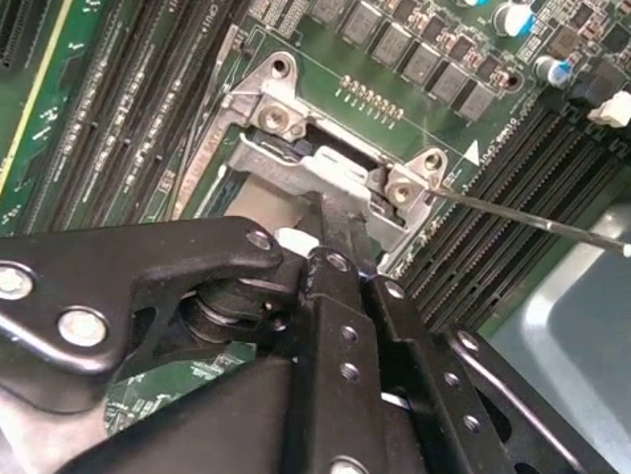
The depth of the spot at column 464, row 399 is 9.0 centimeters.
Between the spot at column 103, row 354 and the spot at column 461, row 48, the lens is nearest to the spot at column 103, row 354.
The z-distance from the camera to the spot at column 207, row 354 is 10.9 centimeters.
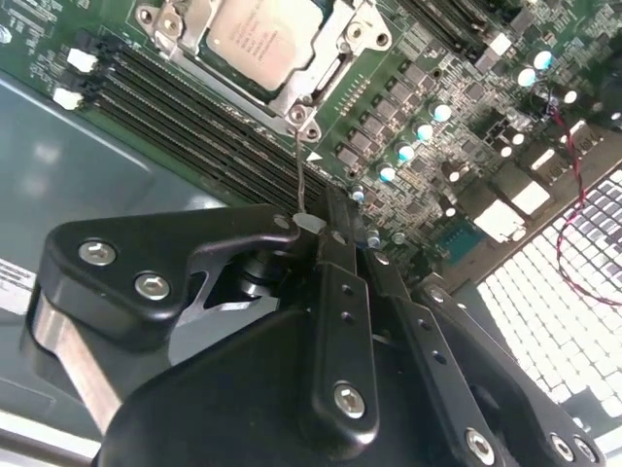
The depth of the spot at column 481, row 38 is 17.2 centimeters.
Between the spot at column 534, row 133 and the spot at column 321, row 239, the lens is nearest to the spot at column 321, row 239.
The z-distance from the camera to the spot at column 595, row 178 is 18.3 centimeters.
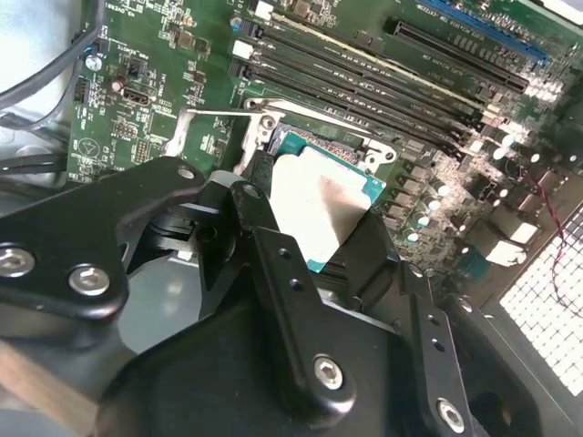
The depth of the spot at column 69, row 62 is 16.4 centimeters.
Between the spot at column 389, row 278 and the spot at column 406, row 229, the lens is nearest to the spot at column 389, row 278.
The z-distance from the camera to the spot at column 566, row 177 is 23.9 centimeters.
